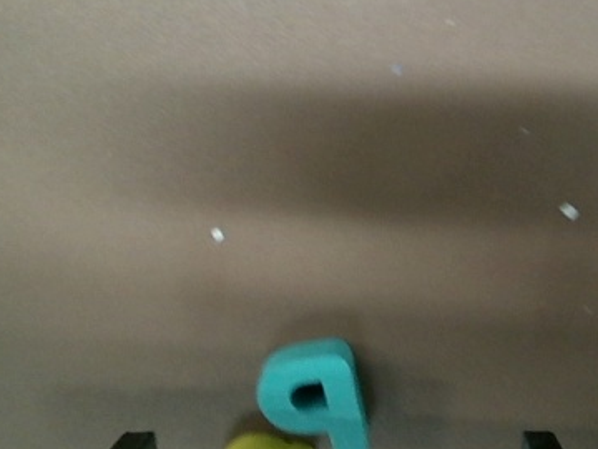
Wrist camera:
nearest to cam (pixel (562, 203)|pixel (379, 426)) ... Pixel (562, 203)
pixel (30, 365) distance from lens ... 18 cm
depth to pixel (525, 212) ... 15 cm
